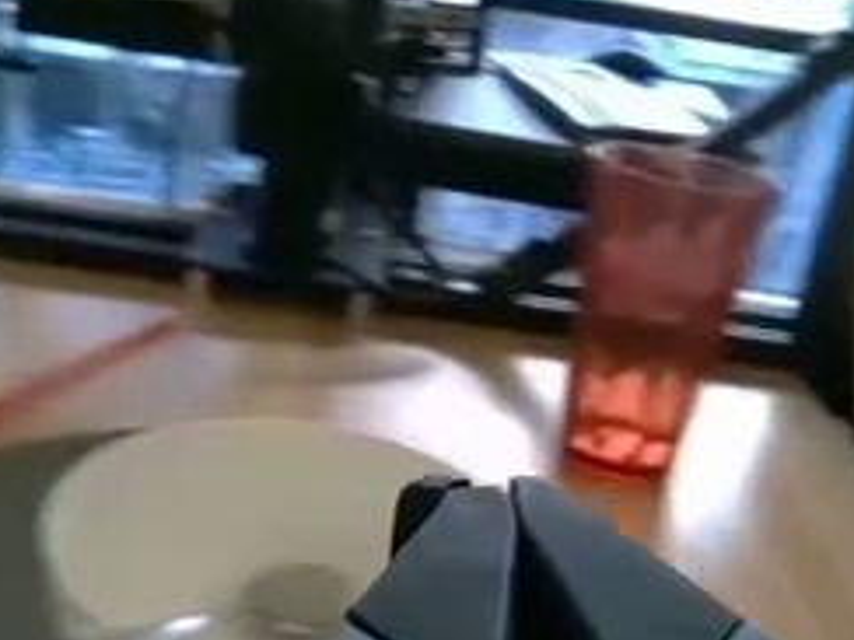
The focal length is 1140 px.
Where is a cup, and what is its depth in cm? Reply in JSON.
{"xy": [670, 344], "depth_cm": 55.4}
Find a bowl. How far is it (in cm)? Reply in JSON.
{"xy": [229, 613], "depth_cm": 41.6}
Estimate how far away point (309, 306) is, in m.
0.76
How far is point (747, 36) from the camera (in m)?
3.17
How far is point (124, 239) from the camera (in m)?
0.78
